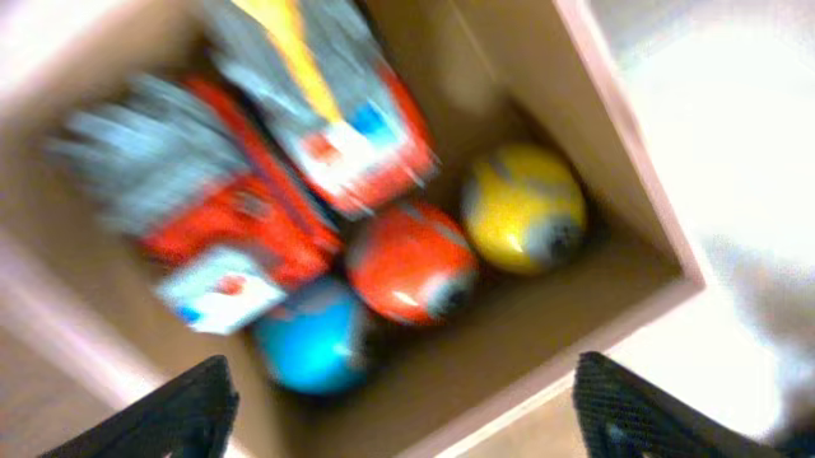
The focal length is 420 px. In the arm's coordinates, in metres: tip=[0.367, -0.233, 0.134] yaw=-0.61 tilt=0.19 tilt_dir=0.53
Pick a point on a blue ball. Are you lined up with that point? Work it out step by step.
Blue ball: at (310, 332)
Going straight down, the gripper lands at: (390, 246)
Error right in the picture ≈ -0.036 m
Error up in the picture ≈ -0.037 m
Picture right, in the arm's axes = (cos(yaw), sin(yaw)) = (cos(-0.61), sin(-0.61)) = (0.820, -0.573)
Picture up, in the arm's axes = (-sin(yaw), cos(yaw)) = (0.573, 0.820)
Move = error right × picture right + error up × picture up = -0.036 × (0.820, -0.573) + (-0.037) × (0.573, 0.820) = (-0.051, -0.010) m
Target = tip + move = (0.367, -0.233) + (-0.051, -0.010) = (0.316, -0.243) m
Length of the move = √((-0.051)² + (-0.010)²) = 0.052 m
Lined up (within 0.02 m)? 0.052 ≥ 0.02, so no
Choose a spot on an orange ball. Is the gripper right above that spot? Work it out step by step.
Orange ball: at (411, 262)
Going straight down, the gripper lands at: (390, 246)
Error right in the picture ≈ 0.010 m
Error up in the picture ≈ -0.007 m
Picture right, in the arm's axes = (cos(yaw), sin(yaw)) = (cos(-0.61), sin(-0.61)) = (0.820, -0.573)
Picture up, in the arm's axes = (-sin(yaw), cos(yaw)) = (0.573, 0.820)
Move = error right × picture right + error up × picture up = 0.010 × (0.820, -0.573) + (-0.007) × (0.573, 0.820) = (0.004, -0.011) m
Target = tip + move = (0.367, -0.233) + (0.004, -0.011) = (0.371, -0.244) m
Length of the move = √(0.004² + (-0.011)²) = 0.012 m
Lined up (within 0.02 m)? 0.012 < 0.02, so yes
